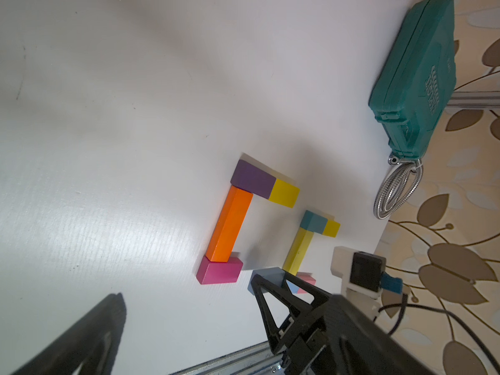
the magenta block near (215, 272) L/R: left
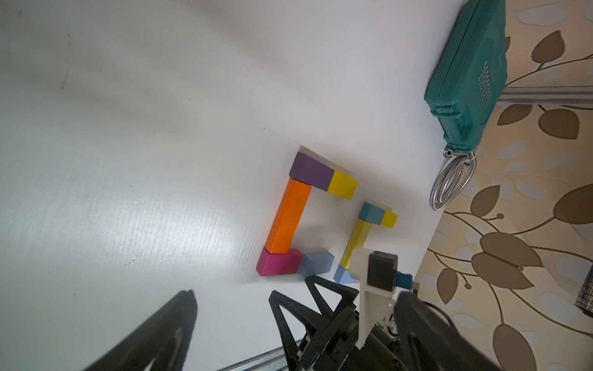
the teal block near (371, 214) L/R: right
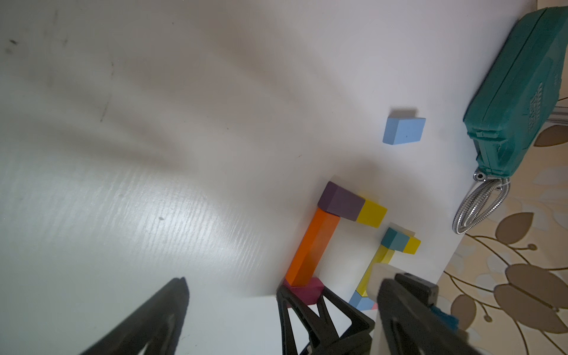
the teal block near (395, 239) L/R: right
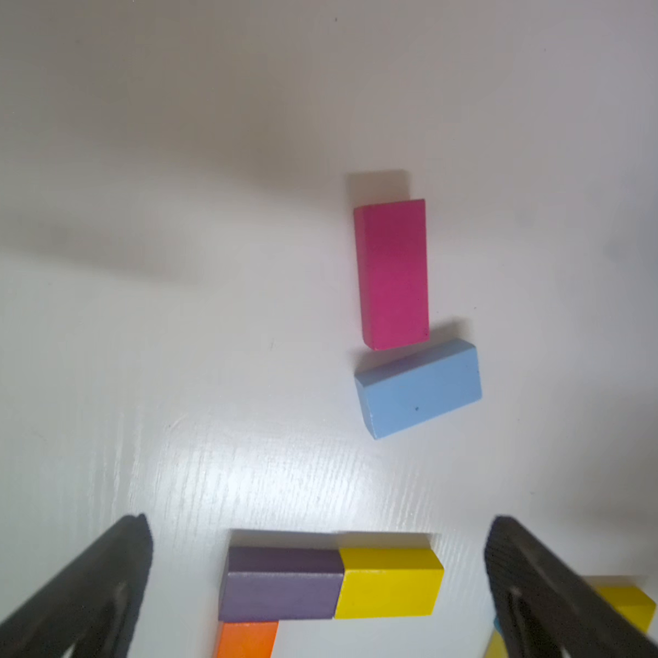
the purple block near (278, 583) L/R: left
